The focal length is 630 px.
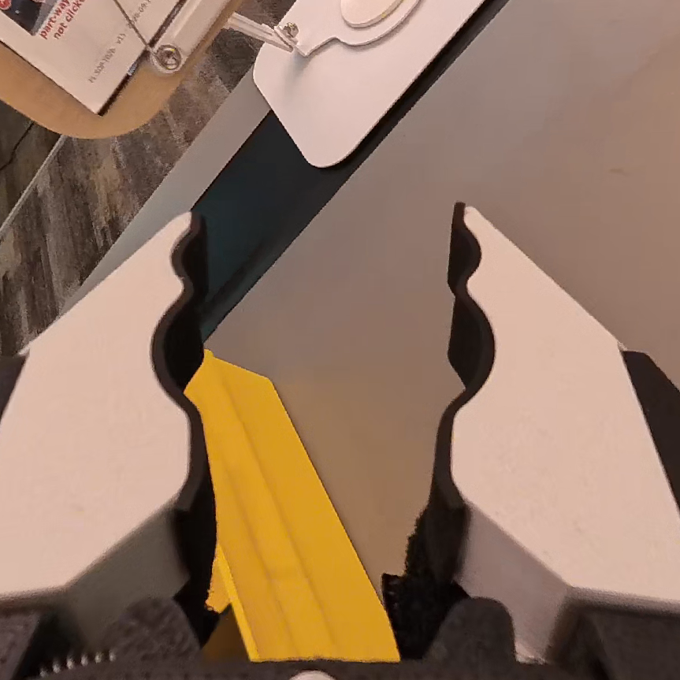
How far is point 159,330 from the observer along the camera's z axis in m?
0.10

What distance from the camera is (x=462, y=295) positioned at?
4.11 inches

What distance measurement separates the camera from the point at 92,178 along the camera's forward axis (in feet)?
7.88

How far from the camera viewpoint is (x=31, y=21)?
0.28m

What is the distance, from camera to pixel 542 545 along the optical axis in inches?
2.74

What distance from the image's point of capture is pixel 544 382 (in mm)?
88

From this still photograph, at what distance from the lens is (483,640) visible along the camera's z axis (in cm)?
6.2

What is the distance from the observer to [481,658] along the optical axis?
6.0 cm
